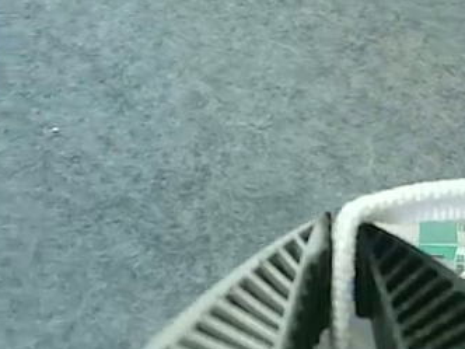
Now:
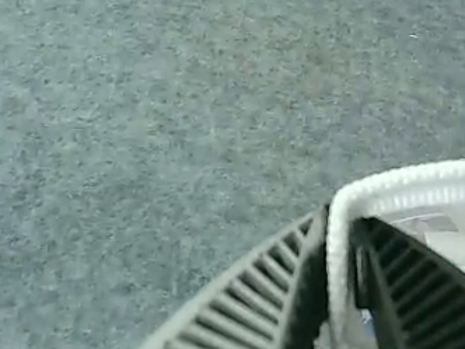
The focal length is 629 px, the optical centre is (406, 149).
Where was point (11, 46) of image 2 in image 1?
[204, 45]
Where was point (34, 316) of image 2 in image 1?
[179, 303]
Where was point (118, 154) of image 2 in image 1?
[281, 166]
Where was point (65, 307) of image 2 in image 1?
hidden
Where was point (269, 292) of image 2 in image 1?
on the gripper
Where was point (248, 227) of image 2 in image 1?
hidden
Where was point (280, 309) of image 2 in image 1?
on the gripper
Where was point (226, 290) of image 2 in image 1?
on the gripper
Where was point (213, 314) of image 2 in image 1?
on the gripper
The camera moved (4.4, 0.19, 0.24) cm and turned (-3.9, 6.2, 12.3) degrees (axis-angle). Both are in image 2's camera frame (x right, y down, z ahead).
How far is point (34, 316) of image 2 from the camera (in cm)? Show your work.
Same point in image 1: (179, 303)
Lens distortion: small
Corrected for the turn = (179, 303) rotated by (3.9, -6.2, -12.3) degrees = (139, 317)
Shift in x = 139 - 34 = 105 px
Pixels from centre = 139 - 406 = -267 px
Depth = (focal length * move right - pixels from centre * move ahead) / shift = (629 * 4.4 - (-267) * 0.24) / 105 = (2767.6 - (-64.08)) / 105 = 2831.68 / 105 = 27.0 cm
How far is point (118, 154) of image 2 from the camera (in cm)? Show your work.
Same point in image 1: (281, 166)
Lens distortion: small
Corrected for the turn = (281, 166) rotated by (3.9, -6.2, -12.3) degrees = (211, 158)
Shift in x = 211 - 118 = 93 px
Pixels from centre = 211 - 406 = -195 px
Depth = (focal length * move right - pixels from centre * move ahead) / shift = (629 * 4.4 - (-195) * 0.24) / 93 = (2767.6 - (-46.8)) / 93 = 2814.4 / 93 = 30.3 cm
